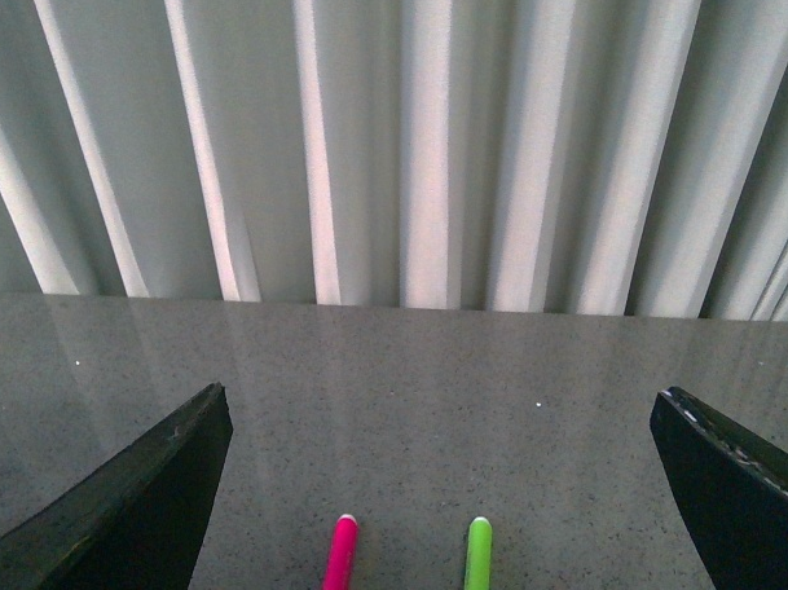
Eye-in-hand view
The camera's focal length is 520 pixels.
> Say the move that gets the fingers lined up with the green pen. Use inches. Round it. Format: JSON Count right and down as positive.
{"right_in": 2, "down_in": 10}
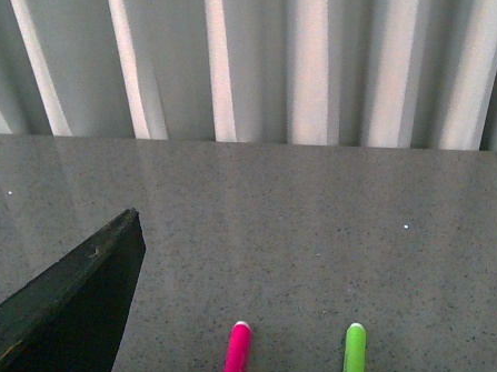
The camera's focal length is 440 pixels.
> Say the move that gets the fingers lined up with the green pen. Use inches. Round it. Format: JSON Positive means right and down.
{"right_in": 2, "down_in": 10}
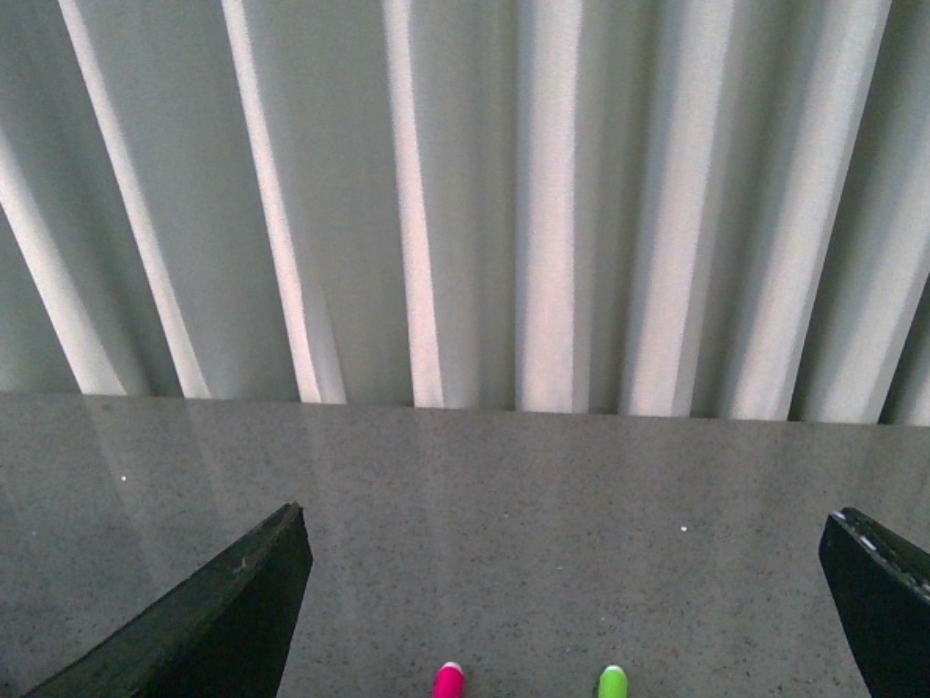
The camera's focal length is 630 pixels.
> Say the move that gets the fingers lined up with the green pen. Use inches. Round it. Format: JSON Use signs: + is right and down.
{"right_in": 2, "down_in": 10}
